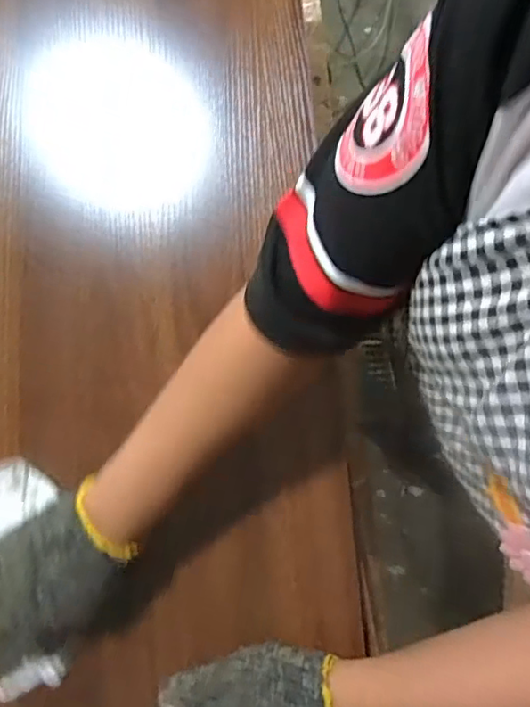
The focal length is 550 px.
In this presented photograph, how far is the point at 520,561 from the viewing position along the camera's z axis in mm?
310

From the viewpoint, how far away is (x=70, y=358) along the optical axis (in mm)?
487

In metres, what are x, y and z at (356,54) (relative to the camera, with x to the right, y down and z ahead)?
(0.261, -0.854, 1.442)

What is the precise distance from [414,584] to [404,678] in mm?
1048

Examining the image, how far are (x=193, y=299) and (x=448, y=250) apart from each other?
0.282 m

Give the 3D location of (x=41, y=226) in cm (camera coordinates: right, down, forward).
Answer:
(-21.0, -12.3, 49.6)

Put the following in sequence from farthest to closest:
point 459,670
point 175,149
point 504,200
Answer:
1. point 175,149
2. point 459,670
3. point 504,200

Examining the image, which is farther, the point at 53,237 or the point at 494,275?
the point at 53,237

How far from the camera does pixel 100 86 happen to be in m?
0.482

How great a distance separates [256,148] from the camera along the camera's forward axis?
475 mm

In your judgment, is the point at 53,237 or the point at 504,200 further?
the point at 53,237

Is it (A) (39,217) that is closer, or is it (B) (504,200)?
(B) (504,200)

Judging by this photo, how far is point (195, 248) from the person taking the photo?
0.490 meters

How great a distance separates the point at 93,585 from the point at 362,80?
1.396 meters

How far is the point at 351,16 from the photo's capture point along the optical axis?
1434 millimetres

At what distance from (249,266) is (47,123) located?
23.8 cm

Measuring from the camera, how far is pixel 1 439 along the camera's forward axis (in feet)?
1.593

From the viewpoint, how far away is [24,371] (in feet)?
1.601

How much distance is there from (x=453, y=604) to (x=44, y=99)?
1372mm

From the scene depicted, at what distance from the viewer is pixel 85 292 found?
49.2 cm

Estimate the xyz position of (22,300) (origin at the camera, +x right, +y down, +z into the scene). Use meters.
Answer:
(-0.223, -0.053, 0.496)

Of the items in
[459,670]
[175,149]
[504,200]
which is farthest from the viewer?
[175,149]
